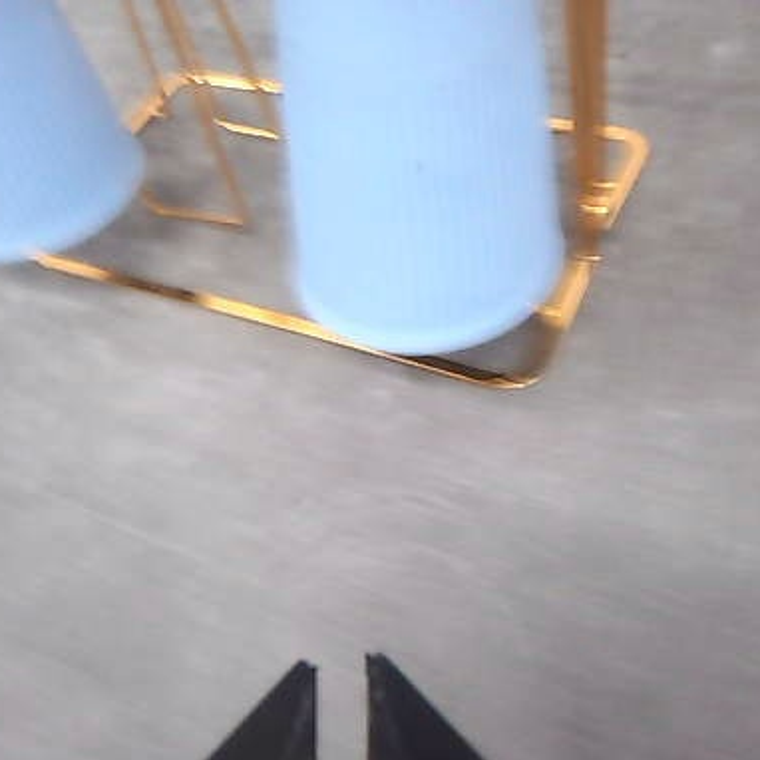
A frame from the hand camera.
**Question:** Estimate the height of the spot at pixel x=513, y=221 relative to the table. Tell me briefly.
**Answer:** It's 0.070 m up.

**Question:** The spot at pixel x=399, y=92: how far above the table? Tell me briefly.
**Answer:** Its height is 0.115 m.

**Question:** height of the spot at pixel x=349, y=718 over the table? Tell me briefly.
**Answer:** It's 0.000 m up.

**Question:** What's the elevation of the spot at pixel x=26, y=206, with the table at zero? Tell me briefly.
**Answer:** Its height is 0.060 m.

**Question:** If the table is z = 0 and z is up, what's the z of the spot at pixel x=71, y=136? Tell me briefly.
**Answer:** Its height is 0.073 m.

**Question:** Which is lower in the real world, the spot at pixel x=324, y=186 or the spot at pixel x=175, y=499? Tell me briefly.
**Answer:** The spot at pixel x=175, y=499 is lower.

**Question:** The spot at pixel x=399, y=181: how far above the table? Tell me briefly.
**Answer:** Its height is 0.093 m.

